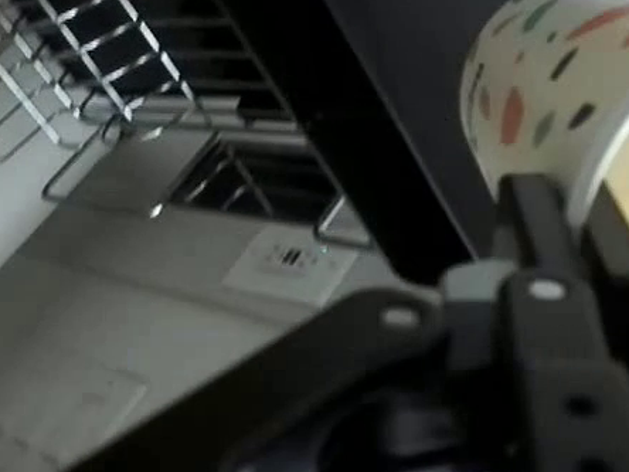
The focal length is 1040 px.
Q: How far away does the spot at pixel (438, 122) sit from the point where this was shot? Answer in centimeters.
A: 41.5 cm
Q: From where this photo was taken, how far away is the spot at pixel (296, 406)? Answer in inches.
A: 4.2 in
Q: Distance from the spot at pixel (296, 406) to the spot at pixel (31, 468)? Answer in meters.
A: 1.047 m
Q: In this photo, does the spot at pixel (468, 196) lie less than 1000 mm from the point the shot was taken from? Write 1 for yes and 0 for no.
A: 1
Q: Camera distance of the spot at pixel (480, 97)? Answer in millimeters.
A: 234 mm
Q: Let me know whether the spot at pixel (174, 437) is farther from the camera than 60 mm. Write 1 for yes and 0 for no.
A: 1
